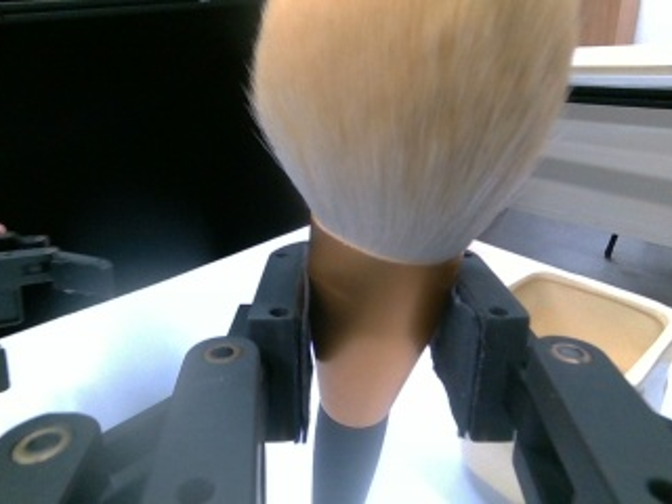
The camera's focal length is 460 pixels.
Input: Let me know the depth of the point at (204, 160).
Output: Somewhere near 50.1 inches.
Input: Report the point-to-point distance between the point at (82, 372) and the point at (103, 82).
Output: ~35.1 inches
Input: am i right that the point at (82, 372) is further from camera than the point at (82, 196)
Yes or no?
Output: no
